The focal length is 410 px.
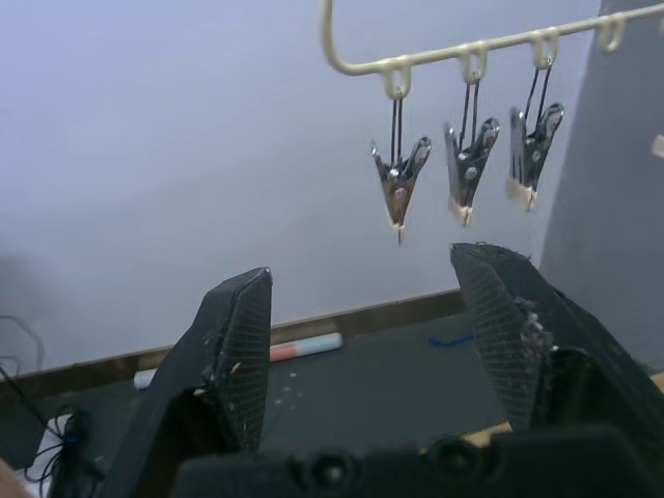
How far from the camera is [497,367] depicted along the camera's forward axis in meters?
0.081

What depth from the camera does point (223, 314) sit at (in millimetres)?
77

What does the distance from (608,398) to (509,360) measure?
0.052 ft

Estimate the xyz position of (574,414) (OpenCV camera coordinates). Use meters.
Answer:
(0.041, 0.029, 0.069)

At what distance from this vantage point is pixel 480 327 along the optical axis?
0.089 metres

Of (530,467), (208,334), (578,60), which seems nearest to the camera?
(530,467)

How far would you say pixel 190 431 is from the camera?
0.066 m

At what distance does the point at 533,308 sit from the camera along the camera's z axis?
0.070 meters

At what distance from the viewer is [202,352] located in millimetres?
69

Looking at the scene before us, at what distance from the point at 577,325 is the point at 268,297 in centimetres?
6.6

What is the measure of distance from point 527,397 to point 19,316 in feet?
3.760

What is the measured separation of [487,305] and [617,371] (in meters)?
0.025

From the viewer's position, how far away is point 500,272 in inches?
3.12

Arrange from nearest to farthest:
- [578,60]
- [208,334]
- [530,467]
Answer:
[530,467]
[208,334]
[578,60]

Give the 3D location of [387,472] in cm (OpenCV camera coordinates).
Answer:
(0.7, 3.0, 5.3)

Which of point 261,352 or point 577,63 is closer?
point 261,352

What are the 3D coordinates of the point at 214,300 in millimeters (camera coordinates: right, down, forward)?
(-23, 11, 81)

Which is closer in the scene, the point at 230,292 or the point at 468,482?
the point at 468,482

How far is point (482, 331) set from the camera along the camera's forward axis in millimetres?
88

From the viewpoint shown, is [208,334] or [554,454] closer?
[554,454]

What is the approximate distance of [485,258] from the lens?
3.38 inches

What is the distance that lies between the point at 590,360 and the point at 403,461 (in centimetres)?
3.6
